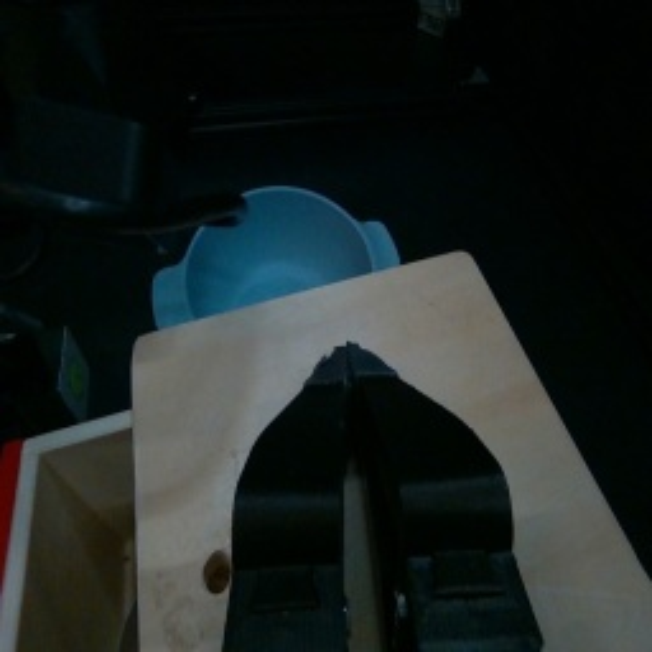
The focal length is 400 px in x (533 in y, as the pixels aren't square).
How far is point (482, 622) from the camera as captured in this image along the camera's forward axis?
65 mm

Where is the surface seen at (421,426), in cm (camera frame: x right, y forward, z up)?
(2.2, 9.0, -1.7)

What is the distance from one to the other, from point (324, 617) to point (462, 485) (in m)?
0.030

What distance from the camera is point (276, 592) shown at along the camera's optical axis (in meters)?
0.069

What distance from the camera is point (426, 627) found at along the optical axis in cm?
6.5

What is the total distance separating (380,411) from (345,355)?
35 millimetres

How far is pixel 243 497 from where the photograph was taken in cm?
7.3

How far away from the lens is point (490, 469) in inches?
2.95

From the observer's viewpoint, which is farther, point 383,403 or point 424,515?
point 383,403

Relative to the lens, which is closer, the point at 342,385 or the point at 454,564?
the point at 454,564

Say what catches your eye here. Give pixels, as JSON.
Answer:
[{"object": "blue-grey bowl", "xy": [273, 250]}]

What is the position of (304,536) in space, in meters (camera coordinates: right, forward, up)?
(-0.003, 0.071, -0.028)

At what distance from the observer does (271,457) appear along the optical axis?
8.2 cm

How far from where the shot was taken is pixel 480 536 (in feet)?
0.233

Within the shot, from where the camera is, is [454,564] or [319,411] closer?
[454,564]

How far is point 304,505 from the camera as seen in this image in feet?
0.236
